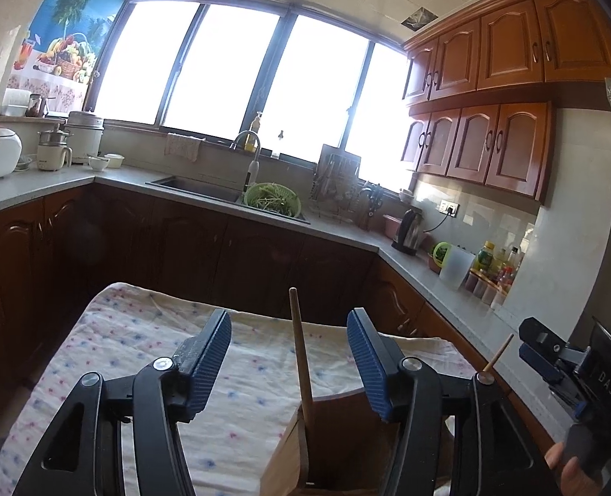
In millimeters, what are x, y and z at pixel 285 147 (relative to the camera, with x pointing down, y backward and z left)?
(-685, -1709, 130)

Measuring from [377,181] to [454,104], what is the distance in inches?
34.24

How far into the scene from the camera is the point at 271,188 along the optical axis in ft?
4.603

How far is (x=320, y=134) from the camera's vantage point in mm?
1734

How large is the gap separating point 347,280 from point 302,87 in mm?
1340

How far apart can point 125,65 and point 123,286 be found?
1.986 meters

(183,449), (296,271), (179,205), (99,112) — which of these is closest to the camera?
(183,449)

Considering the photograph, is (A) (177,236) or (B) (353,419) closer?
(B) (353,419)

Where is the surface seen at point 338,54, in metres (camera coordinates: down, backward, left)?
(-1.421, -1.566, -0.269)

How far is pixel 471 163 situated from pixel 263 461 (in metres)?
1.343

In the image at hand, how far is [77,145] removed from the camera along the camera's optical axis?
945 millimetres

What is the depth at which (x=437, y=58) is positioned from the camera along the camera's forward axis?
114.9cm

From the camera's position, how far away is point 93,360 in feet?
0.788

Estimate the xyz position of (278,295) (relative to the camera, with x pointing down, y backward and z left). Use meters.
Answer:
(0.231, -1.256, 0.127)

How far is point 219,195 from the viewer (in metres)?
1.378

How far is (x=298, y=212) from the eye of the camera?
1.356m

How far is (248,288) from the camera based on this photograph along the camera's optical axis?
1219mm

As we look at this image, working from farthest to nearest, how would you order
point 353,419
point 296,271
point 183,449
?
point 296,271 → point 183,449 → point 353,419

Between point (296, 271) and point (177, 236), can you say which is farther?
point (296, 271)

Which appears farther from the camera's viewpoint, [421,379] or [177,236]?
[177,236]

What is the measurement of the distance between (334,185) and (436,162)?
24.44 inches

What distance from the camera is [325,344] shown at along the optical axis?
0.452 metres

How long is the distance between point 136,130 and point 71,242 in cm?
91.4
